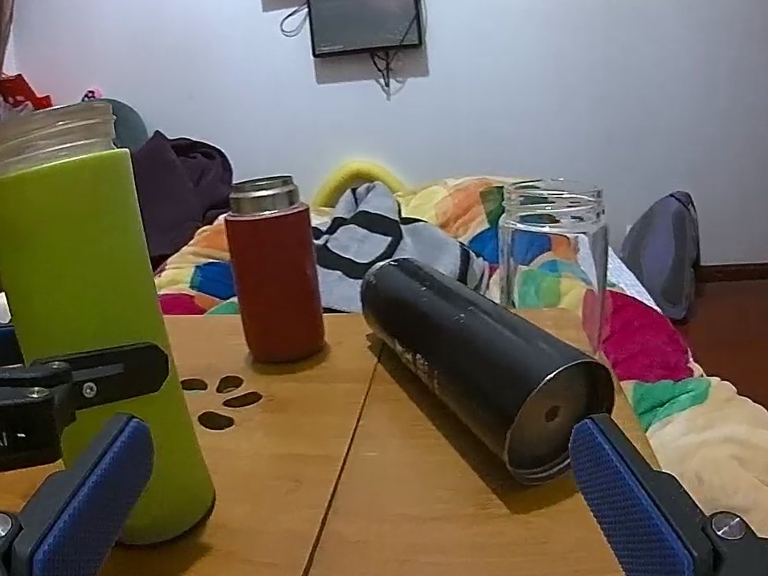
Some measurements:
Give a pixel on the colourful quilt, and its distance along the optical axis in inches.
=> (651, 359), 18.9 inches
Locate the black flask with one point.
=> (474, 367)
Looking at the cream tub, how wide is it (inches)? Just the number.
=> Cream tub not found.
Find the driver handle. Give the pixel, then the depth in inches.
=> Not in this picture.
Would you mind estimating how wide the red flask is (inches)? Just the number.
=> 2.3
